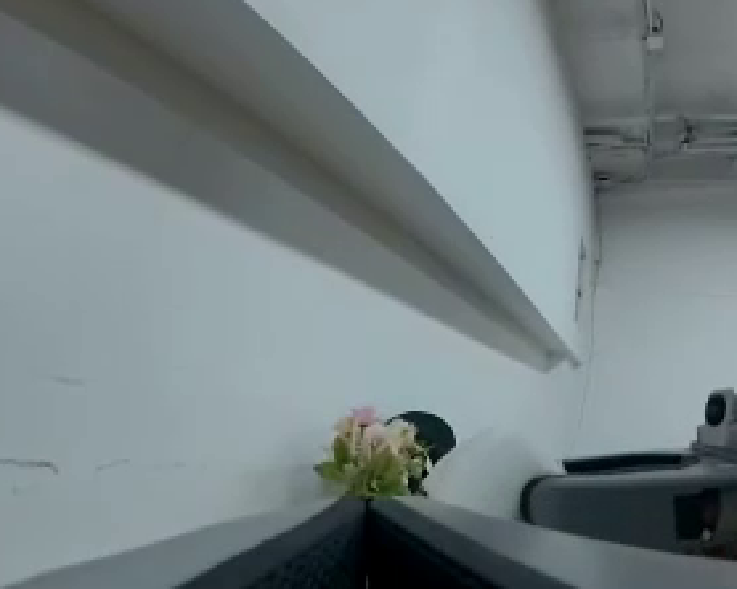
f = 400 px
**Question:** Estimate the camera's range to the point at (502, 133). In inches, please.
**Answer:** 41.7 in.

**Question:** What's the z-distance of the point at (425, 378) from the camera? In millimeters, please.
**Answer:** 1101 mm.

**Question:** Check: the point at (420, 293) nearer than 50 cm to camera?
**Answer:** No.

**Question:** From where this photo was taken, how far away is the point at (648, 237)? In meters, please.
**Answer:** 3.204 m.

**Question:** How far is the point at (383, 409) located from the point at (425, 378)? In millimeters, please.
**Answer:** 216 mm.

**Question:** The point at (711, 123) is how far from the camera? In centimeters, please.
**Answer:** 223.3 cm.

